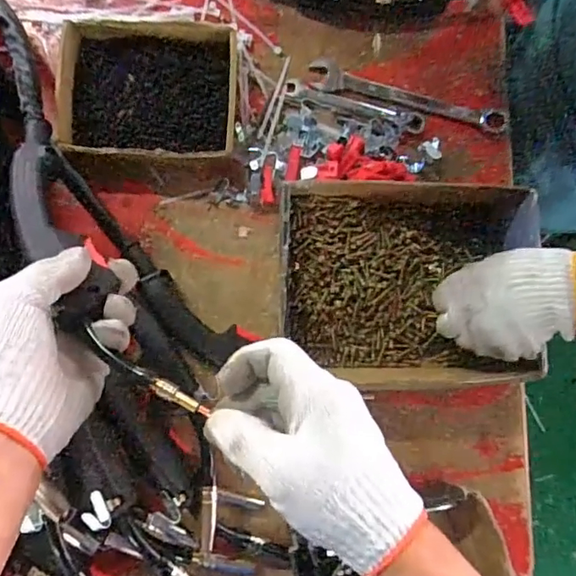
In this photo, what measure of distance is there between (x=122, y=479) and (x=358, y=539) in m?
0.232

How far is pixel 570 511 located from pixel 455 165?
3.988 feet

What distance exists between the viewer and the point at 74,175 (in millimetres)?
533

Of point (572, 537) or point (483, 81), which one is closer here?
point (483, 81)

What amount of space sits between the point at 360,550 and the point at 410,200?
0.354 m

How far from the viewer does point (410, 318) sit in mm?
553

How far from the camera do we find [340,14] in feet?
1.971

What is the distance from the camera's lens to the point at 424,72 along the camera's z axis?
606 millimetres

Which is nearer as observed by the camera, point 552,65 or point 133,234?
point 133,234

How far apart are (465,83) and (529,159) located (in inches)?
5.53

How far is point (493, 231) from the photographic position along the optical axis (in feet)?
1.812

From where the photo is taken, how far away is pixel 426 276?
0.555m

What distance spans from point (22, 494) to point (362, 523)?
0.189m

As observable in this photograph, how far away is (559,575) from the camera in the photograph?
161.7cm

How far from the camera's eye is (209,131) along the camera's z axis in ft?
1.858

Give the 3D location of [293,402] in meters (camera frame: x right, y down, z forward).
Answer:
(0.003, 0.067, 0.316)

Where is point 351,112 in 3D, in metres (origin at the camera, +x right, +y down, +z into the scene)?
(0.068, -0.189, 0.580)

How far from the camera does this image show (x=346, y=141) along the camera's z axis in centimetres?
56.9

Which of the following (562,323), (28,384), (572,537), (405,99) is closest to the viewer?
(28,384)

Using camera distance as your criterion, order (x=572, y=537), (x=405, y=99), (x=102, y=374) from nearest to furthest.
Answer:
(x=102, y=374) < (x=405, y=99) < (x=572, y=537)

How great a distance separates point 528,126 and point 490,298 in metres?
0.312

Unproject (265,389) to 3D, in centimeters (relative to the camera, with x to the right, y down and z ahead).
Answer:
(-1.4, 6.5, 34.3)

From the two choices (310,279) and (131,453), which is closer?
(131,453)
